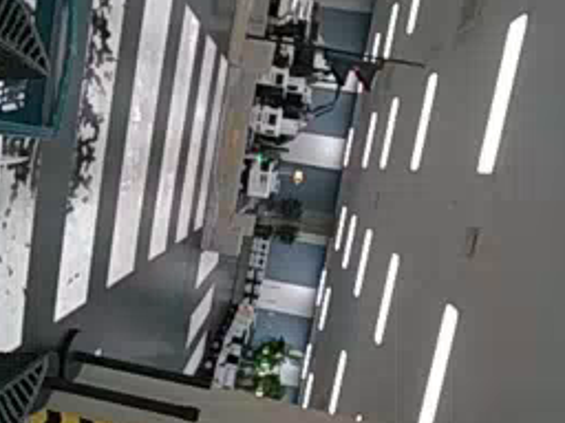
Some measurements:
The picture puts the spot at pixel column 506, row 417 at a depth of 3.07 m.
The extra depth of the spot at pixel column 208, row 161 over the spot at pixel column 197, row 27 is 1.68 m.
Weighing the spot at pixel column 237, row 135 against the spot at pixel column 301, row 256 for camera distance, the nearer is the spot at pixel column 237, row 135.
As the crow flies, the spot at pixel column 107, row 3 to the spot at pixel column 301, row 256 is 12.19 m.
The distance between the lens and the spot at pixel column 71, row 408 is 2.49 m.
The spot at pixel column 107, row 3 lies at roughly 2.42 m from the camera.
